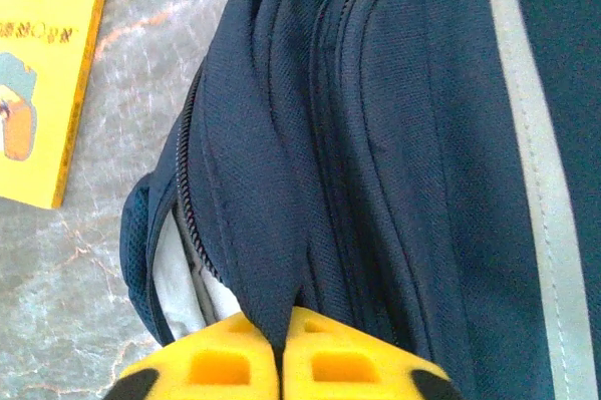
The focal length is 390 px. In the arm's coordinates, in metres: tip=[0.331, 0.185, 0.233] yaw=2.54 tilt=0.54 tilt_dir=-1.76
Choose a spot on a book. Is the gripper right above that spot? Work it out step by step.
Book: pixel (29, 14)
Going straight down, the gripper lands at: (350, 234)
Error right in the picture ≈ -0.281 m
Error up in the picture ≈ 0.193 m
Picture right, in the arm's axes = (cos(yaw), sin(yaw)) = (cos(2.54), sin(2.54)) = (-0.824, 0.566)
Picture up, in the arm's axes = (-sin(yaw), cos(yaw)) = (-0.566, -0.824)
Move = error right × picture right + error up × picture up = -0.281 × (-0.824, 0.566) + 0.193 × (-0.566, -0.824) = (0.122, -0.318) m
New position = tip + move = (0.331, 0.185) + (0.122, -0.318) = (0.453, -0.133) m
Distance to move = √(0.122² + (-0.318)²) = 0.341 m
Lined up (within 0.02 m)? 0.341 ≥ 0.02, so no
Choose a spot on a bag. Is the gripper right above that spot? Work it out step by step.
Bag: pixel (378, 162)
Going straight down, the gripper lands at: (350, 234)
Error right in the picture ≈ 0.021 m
Error up in the picture ≈ 0.040 m
Picture right, in the arm's axes = (cos(yaw), sin(yaw)) = (cos(2.54), sin(2.54)) = (-0.824, 0.566)
Picture up, in the arm's axes = (-sin(yaw), cos(yaw)) = (-0.566, -0.824)
Move = error right × picture right + error up × picture up = 0.021 × (-0.824, 0.566) + 0.040 × (-0.566, -0.824) = (-0.040, -0.021) m
New position = tip + move = (0.331, 0.185) + (-0.040, -0.021) = (0.291, 0.164) m
Distance to move = √((-0.040)² + (-0.021)²) = 0.045 m
Lined up (within 0.02 m)? 0.045 ≥ 0.02, so no
